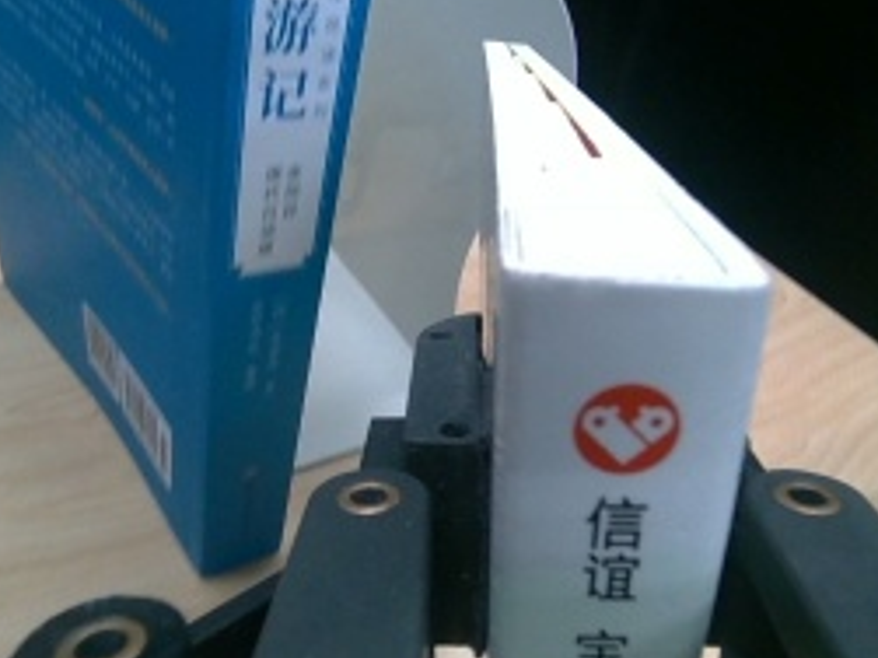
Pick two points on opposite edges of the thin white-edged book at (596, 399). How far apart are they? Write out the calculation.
Real size ≈ 2.0 cm
Edge pixels: (494, 399), (750, 399)
Size in pixels = 750 − 494 = 256 px
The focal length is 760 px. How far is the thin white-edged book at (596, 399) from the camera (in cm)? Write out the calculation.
Distance from the camera = focal length × real size / size in pixels = 760 × 2.0 / 256 = 5.9 cm
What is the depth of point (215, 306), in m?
0.17
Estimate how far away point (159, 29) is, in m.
0.15
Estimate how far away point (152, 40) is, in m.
0.16
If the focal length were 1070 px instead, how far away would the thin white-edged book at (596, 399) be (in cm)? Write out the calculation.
Distance from the camera = focal length × real size / size in pixels = 1070 × 2.0 / 256 = 8.4 cm
